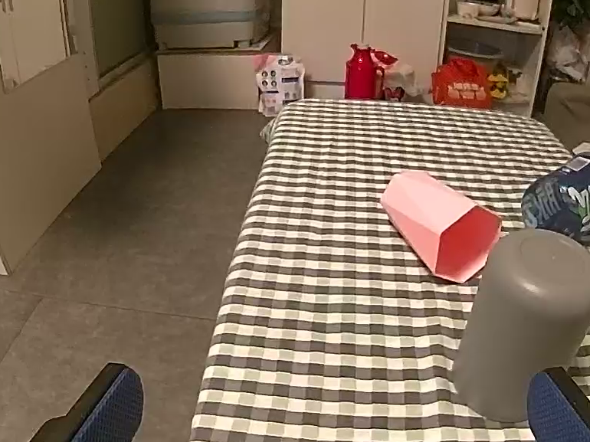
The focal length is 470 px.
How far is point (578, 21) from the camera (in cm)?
189.3
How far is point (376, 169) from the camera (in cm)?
51.8
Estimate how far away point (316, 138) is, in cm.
57.9
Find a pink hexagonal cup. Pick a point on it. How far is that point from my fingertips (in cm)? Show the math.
Where the fingertips would meet: at (333, 358), depth ≈ 13.1 cm
Pink hexagonal cup: at (450, 231), depth ≈ 33.8 cm
Ahead = object depth - fingertip depth = 33.8 - 13.1 = 20.7 cm
Right of the fingertips ≈ 8.6 cm
Down from the fingertips ≈ -3.8 cm
Straight-line distance = √(ahead² + right² + down²) = √(20.7² + 8.6² + (-3.8)²) = 22.7 cm
